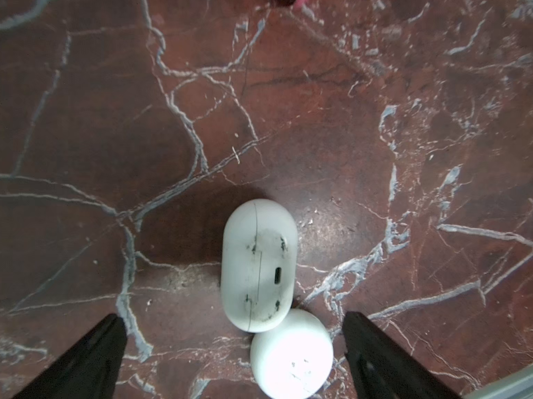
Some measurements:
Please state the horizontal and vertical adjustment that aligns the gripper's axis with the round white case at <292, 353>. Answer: 3.2 cm right; 4.4 cm down
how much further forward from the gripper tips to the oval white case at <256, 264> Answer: 2.4 cm
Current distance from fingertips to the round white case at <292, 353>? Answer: 5.7 cm
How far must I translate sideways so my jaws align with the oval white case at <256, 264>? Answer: 1.1 cm right
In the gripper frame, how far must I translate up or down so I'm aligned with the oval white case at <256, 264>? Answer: 0.7 cm up
